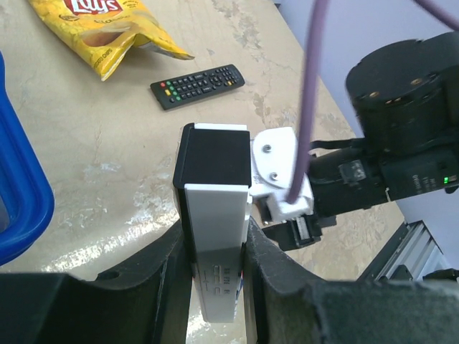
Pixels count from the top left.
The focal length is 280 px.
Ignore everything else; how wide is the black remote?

Somewhere near 0.05 metres.

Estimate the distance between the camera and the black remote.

The depth is 0.44 metres.

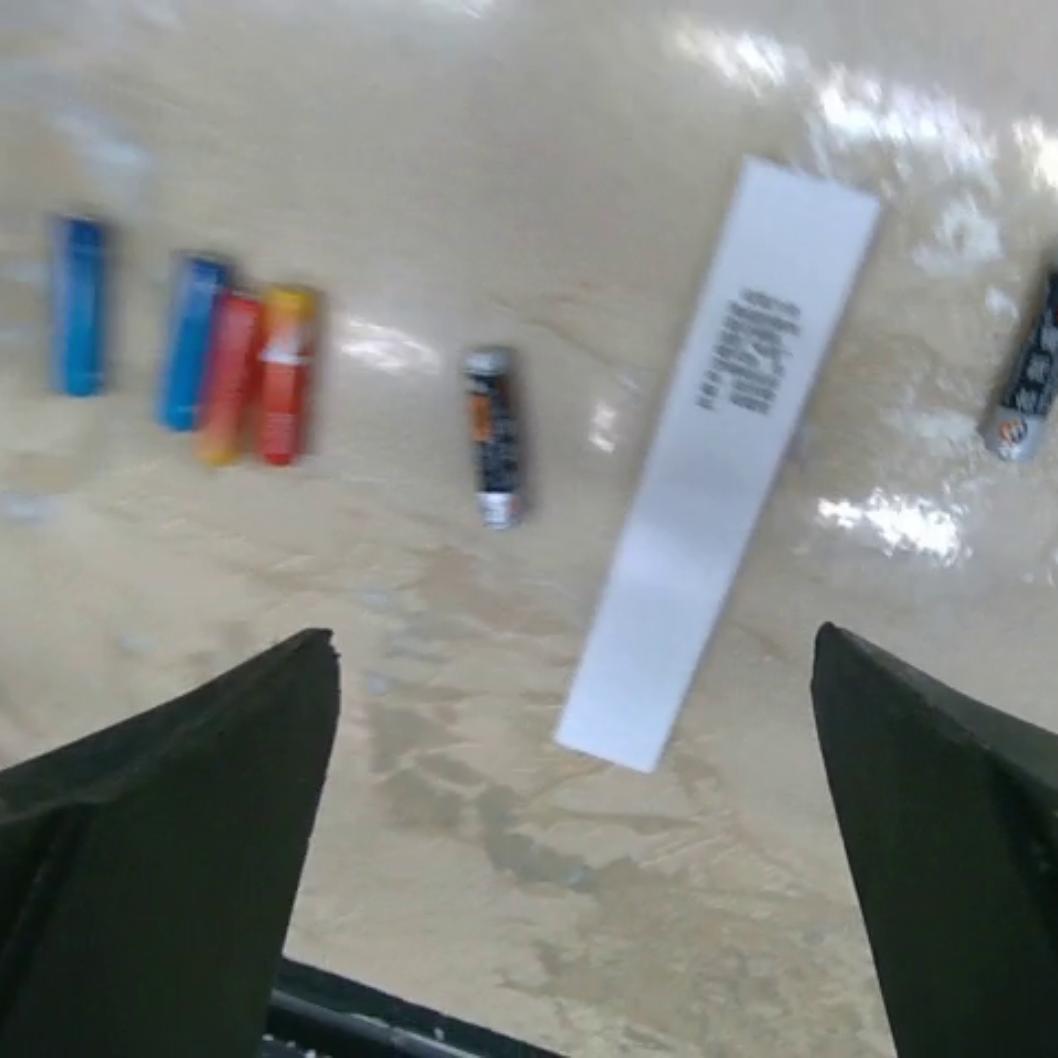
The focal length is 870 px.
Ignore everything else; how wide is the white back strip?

Somewhere near 0.03 metres.

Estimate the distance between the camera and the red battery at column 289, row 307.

The depth is 0.20 metres.

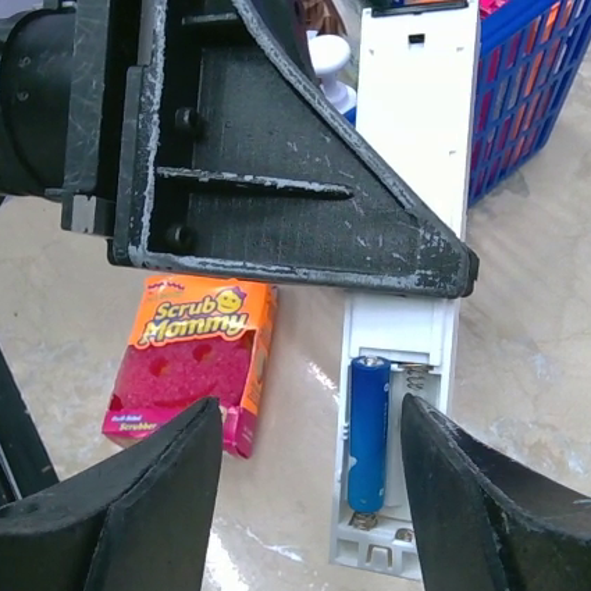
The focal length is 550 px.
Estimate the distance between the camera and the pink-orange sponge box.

The depth is 0.42 metres.

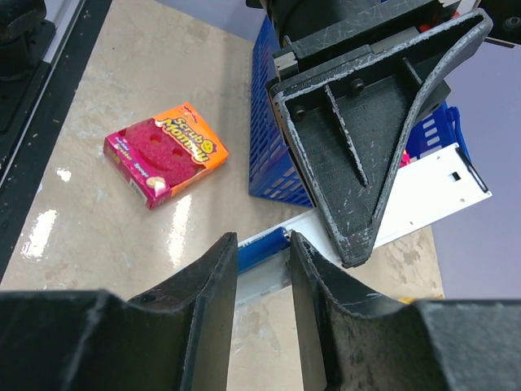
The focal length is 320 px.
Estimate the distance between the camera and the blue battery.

The depth is 0.15 metres.

